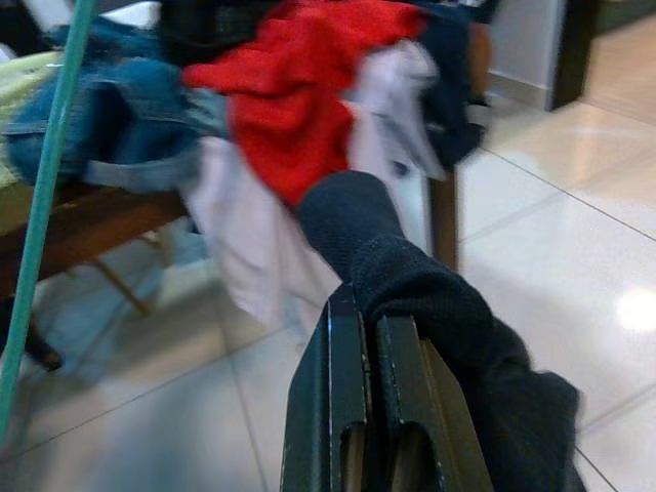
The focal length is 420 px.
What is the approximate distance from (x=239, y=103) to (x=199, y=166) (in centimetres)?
8.3

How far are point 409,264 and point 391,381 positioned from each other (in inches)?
1.30

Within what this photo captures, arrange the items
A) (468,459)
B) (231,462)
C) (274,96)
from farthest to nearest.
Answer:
(231,462)
(274,96)
(468,459)

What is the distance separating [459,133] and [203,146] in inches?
12.38

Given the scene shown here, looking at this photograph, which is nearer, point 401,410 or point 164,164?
point 401,410

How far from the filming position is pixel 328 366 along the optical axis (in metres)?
0.074

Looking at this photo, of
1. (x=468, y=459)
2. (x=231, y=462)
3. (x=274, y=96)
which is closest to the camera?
(x=468, y=459)

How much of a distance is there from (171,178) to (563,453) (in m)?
0.438

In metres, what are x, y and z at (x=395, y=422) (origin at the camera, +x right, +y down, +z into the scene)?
(0.010, 0.028, 0.065)

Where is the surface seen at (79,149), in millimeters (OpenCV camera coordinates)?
(-250, -93, 420)

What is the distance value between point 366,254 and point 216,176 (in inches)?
15.72

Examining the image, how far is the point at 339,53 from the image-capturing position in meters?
0.457

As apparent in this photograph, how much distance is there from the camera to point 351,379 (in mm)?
70

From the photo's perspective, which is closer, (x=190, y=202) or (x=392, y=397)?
(x=392, y=397)

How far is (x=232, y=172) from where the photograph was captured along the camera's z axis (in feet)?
1.542

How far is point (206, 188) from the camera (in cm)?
47.4

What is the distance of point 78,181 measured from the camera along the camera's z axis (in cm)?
44.9

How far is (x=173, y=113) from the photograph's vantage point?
45.7 cm

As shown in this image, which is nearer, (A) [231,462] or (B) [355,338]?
(B) [355,338]

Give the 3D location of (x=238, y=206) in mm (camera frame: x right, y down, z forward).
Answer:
(-104, -40, 488)

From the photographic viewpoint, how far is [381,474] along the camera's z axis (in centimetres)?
6.7

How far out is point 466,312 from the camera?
0.093 metres

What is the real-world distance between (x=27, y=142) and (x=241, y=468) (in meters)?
0.741
